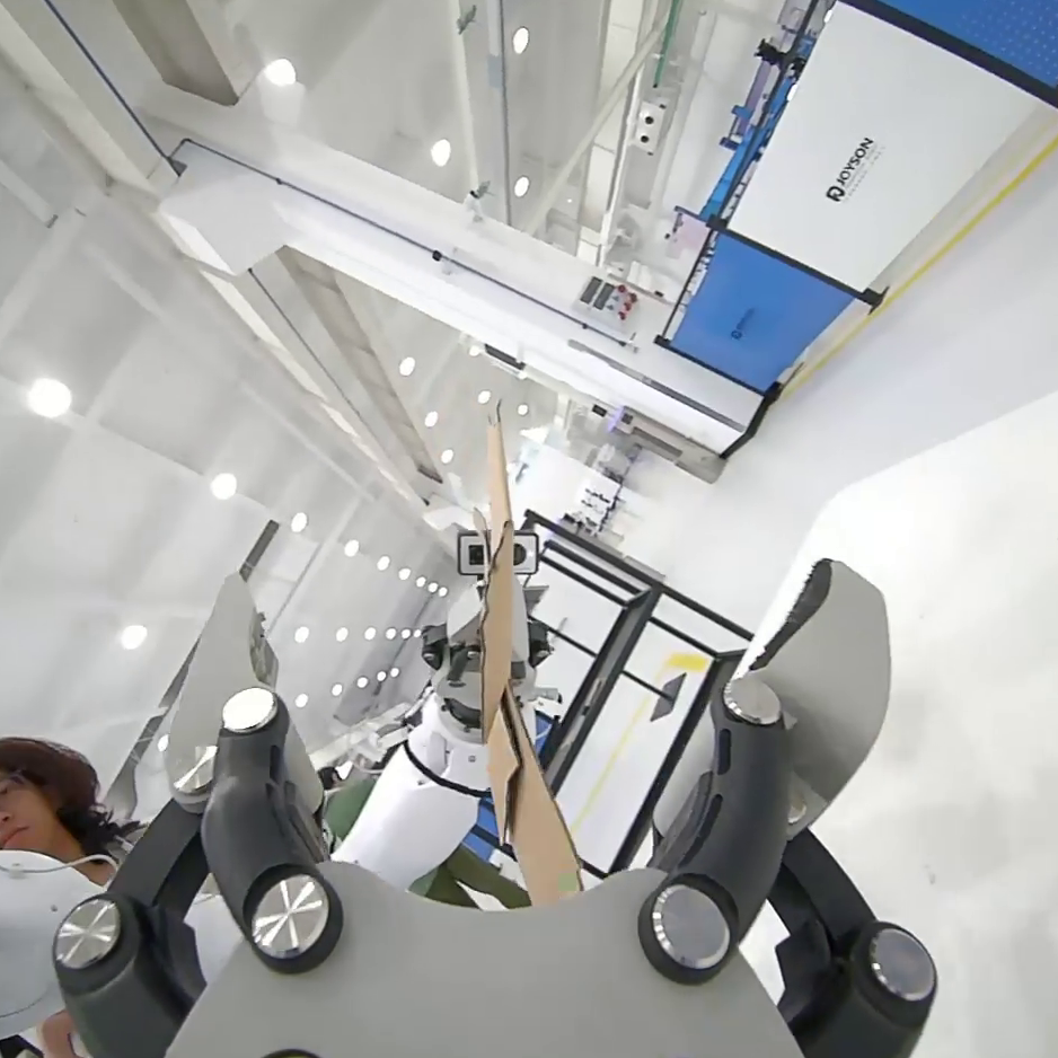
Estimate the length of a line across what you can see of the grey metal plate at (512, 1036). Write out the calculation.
Physical size ≈ 5.7 cm
Opposite edges: (193, 1011), (775, 1011)
Size in pixels = 775 − 193 = 582 px
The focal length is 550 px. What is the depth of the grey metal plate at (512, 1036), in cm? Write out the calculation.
Depth = focal length × physical size ÷ size in pixels = 550 × 5.7 ÷ 582 = 5.4 cm
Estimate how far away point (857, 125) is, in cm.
236.5
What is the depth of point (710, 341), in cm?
383.4
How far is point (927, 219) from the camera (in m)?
2.583
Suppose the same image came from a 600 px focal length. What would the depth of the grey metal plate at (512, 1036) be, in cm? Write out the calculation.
Depth = focal length × physical size ÷ size in pixels = 600 × 5.7 ÷ 582 = 5.9 cm
